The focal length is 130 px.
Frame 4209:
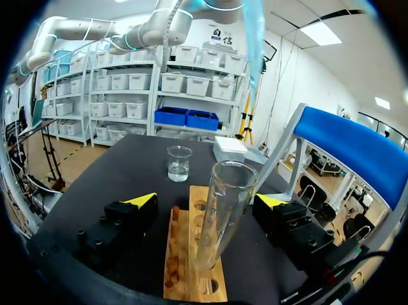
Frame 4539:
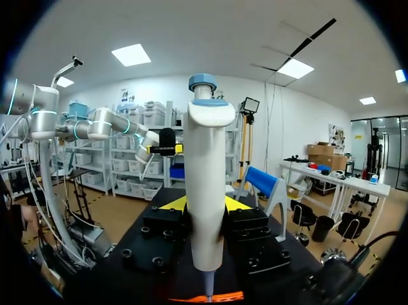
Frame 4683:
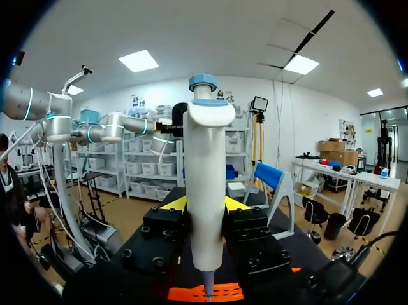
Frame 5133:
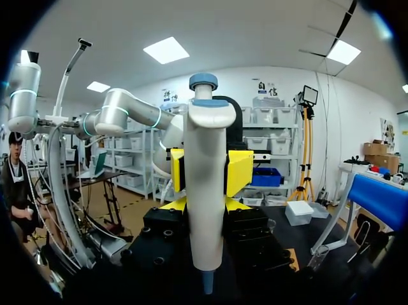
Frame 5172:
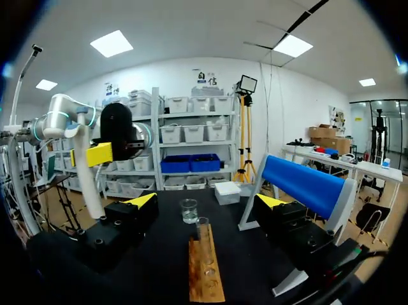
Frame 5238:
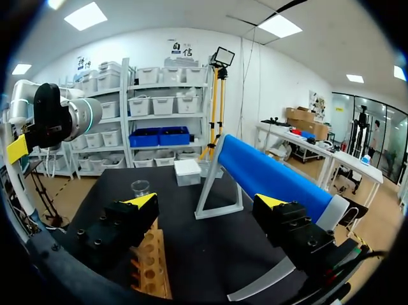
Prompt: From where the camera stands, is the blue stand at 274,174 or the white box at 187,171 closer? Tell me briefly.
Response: Pretty sure it's the blue stand.

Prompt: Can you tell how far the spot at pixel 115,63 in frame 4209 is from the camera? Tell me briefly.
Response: 128 centimetres or so.

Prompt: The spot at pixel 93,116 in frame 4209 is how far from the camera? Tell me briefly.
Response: 154 centimetres.

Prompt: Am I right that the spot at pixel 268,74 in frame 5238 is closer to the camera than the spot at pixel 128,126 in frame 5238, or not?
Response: no

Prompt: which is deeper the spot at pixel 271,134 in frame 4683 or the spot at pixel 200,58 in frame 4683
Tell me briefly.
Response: Probably the spot at pixel 271,134 in frame 4683.

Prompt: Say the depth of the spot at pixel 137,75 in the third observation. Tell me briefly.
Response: 235 centimetres, roughly.

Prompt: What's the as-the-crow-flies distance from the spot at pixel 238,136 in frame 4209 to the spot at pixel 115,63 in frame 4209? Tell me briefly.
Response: I'd say 204 centimetres.

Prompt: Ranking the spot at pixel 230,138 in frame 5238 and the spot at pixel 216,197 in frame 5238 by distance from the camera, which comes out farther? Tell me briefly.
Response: Looks like the spot at pixel 216,197 in frame 5238.

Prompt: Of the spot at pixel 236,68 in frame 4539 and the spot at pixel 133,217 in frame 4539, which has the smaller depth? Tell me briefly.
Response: The closer one is the spot at pixel 133,217 in frame 4539.

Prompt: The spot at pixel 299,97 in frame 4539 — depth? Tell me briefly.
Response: 279 centimetres, roughly.

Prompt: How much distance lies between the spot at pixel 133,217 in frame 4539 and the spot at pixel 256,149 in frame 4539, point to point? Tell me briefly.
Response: About 262 centimetres apart.

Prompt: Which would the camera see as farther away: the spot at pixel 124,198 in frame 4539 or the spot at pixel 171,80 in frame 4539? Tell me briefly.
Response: That's the spot at pixel 171,80 in frame 4539.

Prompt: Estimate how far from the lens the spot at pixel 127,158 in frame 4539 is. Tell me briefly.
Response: It's about 250 centimetres away.

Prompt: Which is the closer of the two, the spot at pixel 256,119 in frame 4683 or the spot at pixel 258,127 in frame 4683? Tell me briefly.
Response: I'd say the spot at pixel 256,119 in frame 4683.

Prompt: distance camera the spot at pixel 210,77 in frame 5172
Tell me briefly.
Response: The depth is 229 centimetres.

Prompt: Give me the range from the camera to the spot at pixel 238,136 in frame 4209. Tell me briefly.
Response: Estimated at 171 centimetres.

